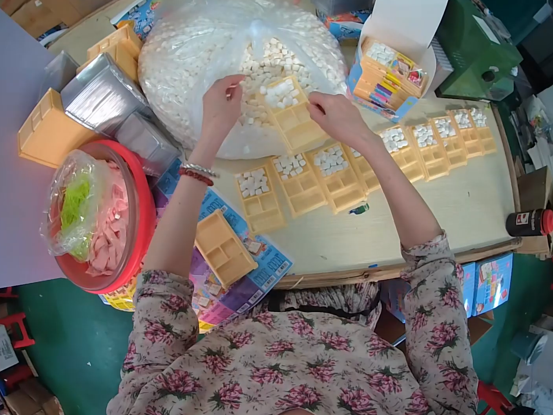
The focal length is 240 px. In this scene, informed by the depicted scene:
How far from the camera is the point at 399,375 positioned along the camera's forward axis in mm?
172

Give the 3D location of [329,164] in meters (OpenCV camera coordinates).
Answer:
(0.109, -0.089, 0.483)

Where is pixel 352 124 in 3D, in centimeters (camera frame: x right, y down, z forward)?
(10.9, -11.8, 31.6)

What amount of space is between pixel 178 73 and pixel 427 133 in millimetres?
577

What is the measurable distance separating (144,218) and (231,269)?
191 millimetres

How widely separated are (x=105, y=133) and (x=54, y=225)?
9.71 inches

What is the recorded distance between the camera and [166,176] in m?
0.51

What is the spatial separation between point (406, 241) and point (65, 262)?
2.196 feet

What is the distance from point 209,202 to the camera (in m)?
0.49

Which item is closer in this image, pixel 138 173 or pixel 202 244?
pixel 138 173

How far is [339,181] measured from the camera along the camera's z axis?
1.592 ft

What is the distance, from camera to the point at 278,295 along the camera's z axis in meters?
0.47

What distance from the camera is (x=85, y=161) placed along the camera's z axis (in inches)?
13.17

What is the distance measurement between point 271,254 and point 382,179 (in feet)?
0.89

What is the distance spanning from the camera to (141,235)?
377 mm

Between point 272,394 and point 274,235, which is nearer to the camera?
point 272,394

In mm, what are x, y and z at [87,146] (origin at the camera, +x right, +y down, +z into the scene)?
(-404, -134, 388)

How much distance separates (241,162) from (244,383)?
0.41 metres

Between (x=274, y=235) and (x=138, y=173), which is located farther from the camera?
(x=274, y=235)

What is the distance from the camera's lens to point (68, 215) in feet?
1.28

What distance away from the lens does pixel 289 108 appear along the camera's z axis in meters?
0.39
